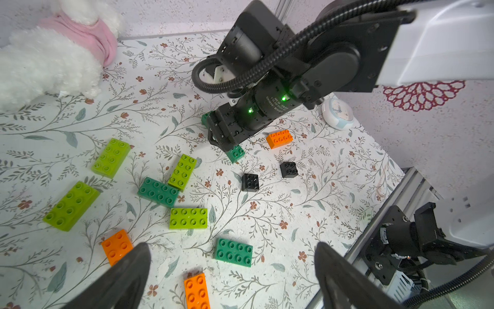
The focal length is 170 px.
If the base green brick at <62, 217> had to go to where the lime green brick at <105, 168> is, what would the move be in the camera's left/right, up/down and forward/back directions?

Right 0.031 metres; up 0.064 metres; forward 0.044 metres

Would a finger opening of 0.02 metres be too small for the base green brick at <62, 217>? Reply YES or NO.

YES

